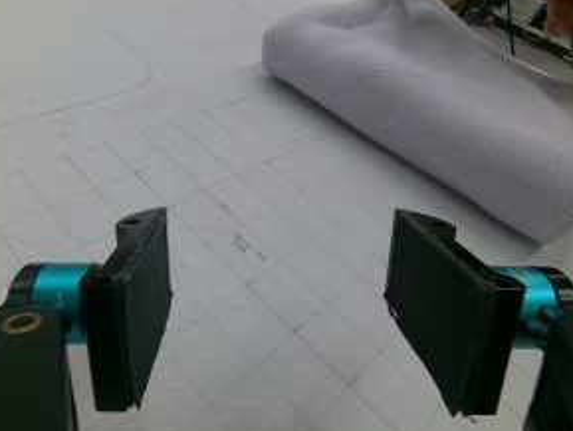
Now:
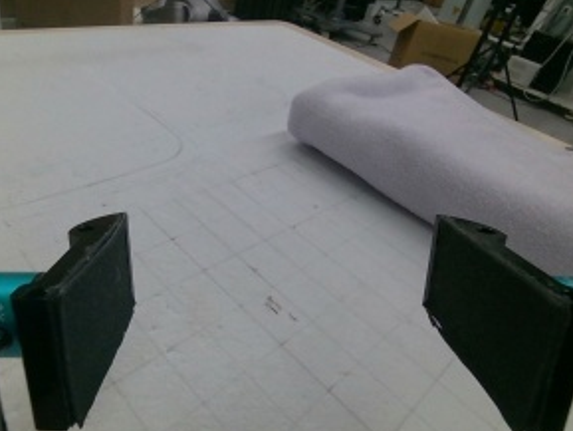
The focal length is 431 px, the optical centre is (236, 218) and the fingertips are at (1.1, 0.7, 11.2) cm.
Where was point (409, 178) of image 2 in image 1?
[387, 123]
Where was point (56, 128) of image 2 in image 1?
[10, 50]
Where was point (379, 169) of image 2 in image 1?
[357, 113]
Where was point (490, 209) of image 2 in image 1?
[472, 157]
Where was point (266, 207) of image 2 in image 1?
[240, 140]
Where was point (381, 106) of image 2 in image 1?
[360, 39]
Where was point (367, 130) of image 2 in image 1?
[343, 70]
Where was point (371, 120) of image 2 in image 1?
[348, 58]
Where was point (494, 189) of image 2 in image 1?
[477, 135]
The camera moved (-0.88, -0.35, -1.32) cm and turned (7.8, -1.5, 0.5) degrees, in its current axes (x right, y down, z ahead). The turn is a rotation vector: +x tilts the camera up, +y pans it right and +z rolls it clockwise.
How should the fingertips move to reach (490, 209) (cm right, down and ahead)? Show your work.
Same point in image 1: (472, 157)
Lens distortion: small
Corrected for the turn = (472, 157) rotated by (-7.8, 1.5, -0.5) degrees = (484, 214)
Disparity in x = 484 − 490 = -6 px, too small to triangulate
Estimated depth ≈ 21.8 cm
Right of the camera ≈ 13.0 cm
Down from the camera ≈ -0.5 cm
From the fingertips = (right, down, depth) − fingertips = (13.0, -0.5, 21.8) − (1.1, 0.7, 11.2) = (11.9, -1.2, 10.6) cm
Is that point where the fingertips would close? no
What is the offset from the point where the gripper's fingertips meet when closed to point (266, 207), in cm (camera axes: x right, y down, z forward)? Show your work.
Same point in image 1: (240, 140)
Lens distortion: small
Corrected for the turn = (240, 140) rotated by (-7.8, 1.5, -0.5) degrees = (251, 199)
Disparity in x = 251 − 266 = -15 px
Pixels from centre = 251 − 236 = 15 px
Depth = (focal length × move right − pixels from centre × move ahead) / disparity = (431 × (-0.88) − 15 × (-1.32)) / (-15) = (-379.28 − (-19.8)) / (-15) = -359.48 / (-15) = 24.0 cm
Right of the camera = (x − centre x) × depth / focal length = (266 − 236) × 24.0 / 431 = 1.7 cm
Down from the camera = (y − centre y) × depth / focal length = (207 − 218) × 24.0 / 431 = -0.6 cm
From the fingertips = (right, down, depth) − fingertips = (1.7, -0.6, 24.0) − (1.1, 0.7, 11.2) = (0.6, -1.3, 12.8) cm
Is that point where the fingertips would close? no
